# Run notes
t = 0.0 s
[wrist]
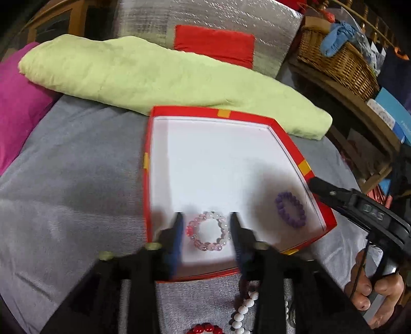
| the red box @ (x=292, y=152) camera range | 282 mm |
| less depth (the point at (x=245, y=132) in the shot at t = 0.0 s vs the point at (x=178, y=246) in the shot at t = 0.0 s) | the point at (x=178, y=246) in the shot at t = 0.0 s |
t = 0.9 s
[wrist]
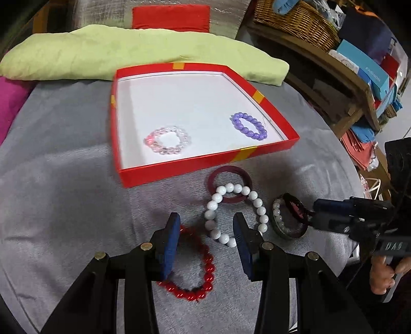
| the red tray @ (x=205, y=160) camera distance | 162 mm |
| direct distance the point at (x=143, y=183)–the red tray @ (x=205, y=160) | 68 mm |
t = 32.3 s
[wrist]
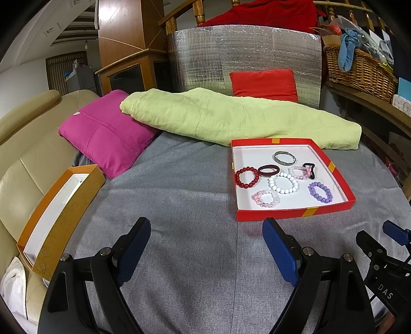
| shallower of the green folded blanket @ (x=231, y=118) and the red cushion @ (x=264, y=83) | the green folded blanket |
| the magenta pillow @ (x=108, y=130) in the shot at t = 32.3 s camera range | 444 mm |
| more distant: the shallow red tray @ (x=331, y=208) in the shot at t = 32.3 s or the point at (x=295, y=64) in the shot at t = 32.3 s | the point at (x=295, y=64) in the shot at t = 32.3 s |
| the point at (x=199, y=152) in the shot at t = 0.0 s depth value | 238 mm |
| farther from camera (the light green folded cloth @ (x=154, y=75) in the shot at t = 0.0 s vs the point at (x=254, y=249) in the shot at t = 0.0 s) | the light green folded cloth @ (x=154, y=75) in the shot at t = 0.0 s |
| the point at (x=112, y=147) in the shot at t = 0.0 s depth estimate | 210 mm |
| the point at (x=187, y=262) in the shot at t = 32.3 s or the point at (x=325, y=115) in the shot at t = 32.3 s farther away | the point at (x=325, y=115) in the shot at t = 32.3 s |
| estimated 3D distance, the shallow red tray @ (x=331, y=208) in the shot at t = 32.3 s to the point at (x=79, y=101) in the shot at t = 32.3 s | 1196 mm |
